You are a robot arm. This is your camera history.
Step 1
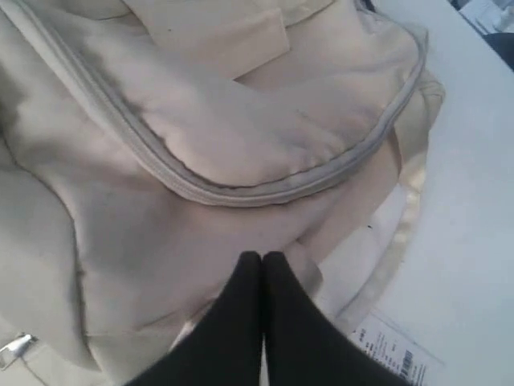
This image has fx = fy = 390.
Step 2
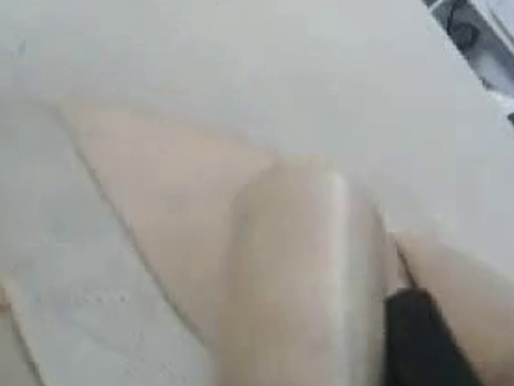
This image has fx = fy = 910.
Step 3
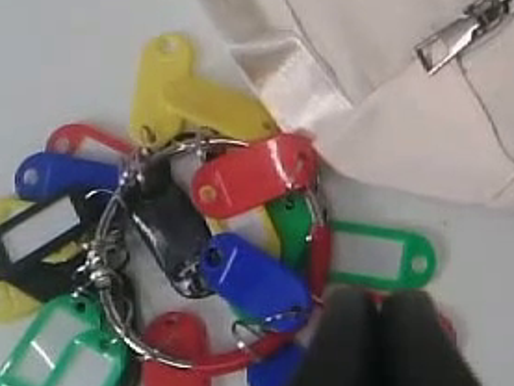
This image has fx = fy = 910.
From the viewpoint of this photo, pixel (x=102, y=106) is 14.7 inches away.
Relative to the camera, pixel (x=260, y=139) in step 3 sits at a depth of 13.3 inches.
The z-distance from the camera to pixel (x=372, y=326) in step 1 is 15.1 inches.
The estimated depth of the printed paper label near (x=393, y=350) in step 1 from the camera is 15.1 inches.
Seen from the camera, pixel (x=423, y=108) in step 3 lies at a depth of 11.4 inches.
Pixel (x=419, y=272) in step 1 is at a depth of 16.9 inches.
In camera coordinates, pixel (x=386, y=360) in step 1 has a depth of 14.8 inches.
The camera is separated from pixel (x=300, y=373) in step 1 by 2.4 inches.
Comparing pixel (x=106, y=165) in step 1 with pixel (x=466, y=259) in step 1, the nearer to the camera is pixel (x=106, y=165) in step 1.
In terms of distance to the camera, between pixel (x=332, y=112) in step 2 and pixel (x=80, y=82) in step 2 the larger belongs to pixel (x=332, y=112) in step 2.
